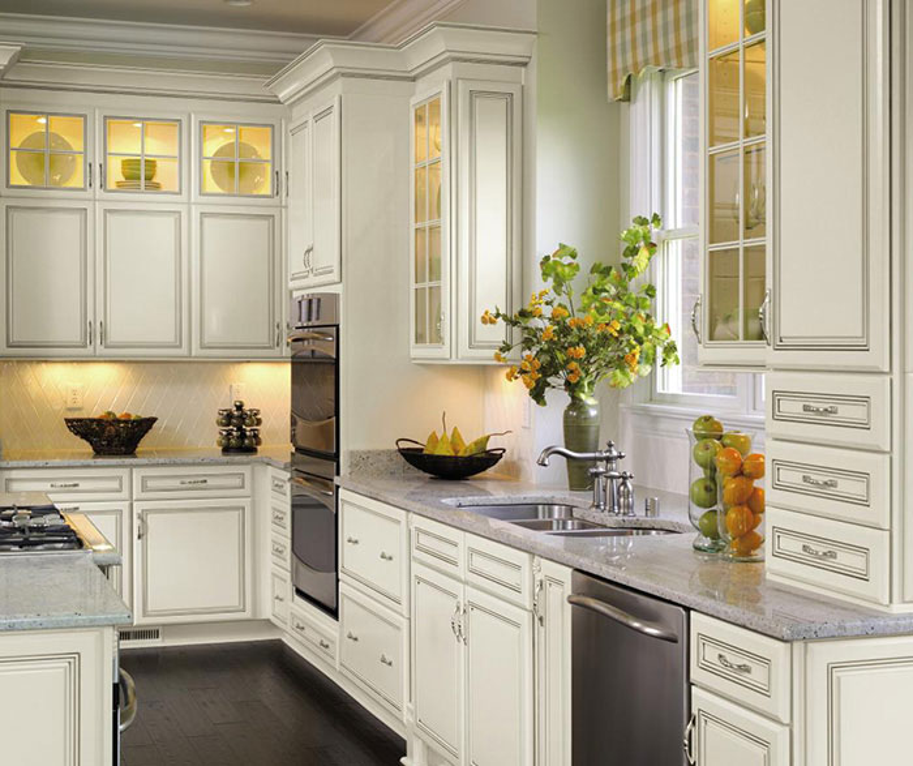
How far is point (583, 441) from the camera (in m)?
4.410
